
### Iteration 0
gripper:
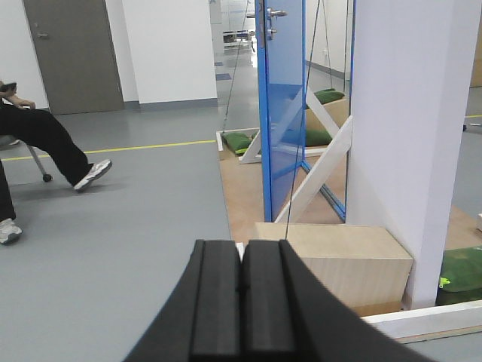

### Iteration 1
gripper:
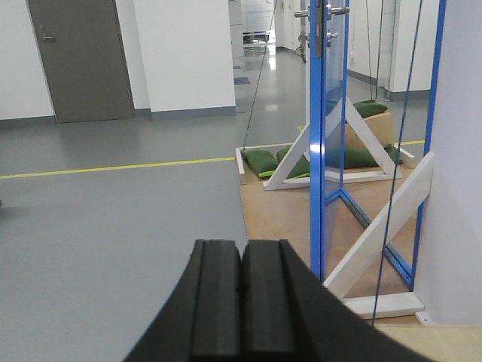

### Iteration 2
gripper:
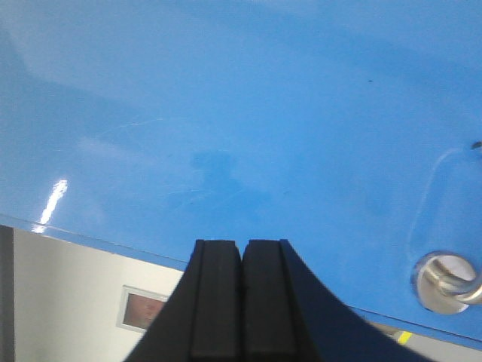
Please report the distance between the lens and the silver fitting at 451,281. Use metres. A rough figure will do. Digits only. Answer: 0.3
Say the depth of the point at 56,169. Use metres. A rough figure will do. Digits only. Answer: 0.3
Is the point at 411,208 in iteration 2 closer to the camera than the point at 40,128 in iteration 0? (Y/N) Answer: Y
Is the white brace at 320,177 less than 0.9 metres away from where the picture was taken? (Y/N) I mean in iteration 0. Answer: N
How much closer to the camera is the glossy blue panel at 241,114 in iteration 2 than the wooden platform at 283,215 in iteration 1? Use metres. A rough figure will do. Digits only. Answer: 1.8
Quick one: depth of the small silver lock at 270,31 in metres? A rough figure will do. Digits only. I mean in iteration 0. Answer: 1.7
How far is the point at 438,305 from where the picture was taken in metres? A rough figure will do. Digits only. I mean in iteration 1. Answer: 1.2
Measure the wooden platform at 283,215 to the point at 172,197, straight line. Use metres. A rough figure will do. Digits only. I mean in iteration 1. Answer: 0.8
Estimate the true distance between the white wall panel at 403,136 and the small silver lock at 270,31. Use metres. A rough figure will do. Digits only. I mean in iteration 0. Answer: 0.8
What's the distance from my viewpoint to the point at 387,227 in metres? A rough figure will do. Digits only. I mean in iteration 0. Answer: 1.4
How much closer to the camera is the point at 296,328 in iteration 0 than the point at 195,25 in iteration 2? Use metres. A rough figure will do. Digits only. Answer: 0.2
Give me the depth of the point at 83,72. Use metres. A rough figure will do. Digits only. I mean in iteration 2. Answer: 0.3
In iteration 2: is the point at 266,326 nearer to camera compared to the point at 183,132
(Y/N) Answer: Y
